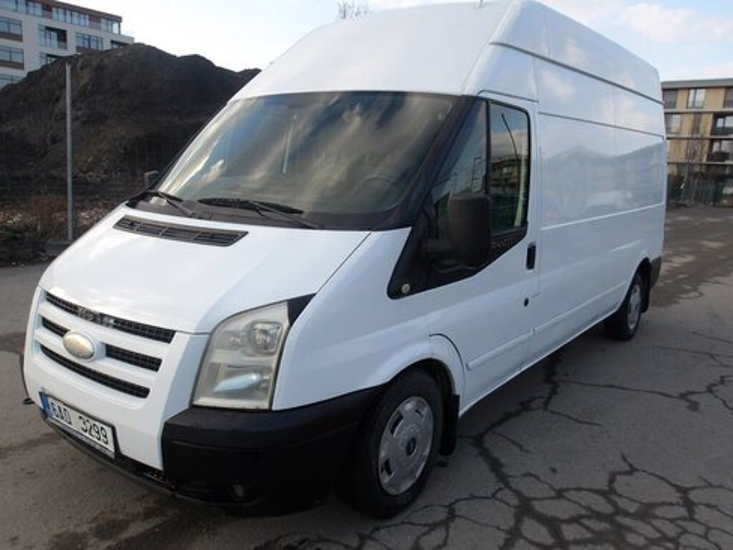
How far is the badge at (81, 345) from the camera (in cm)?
216.3
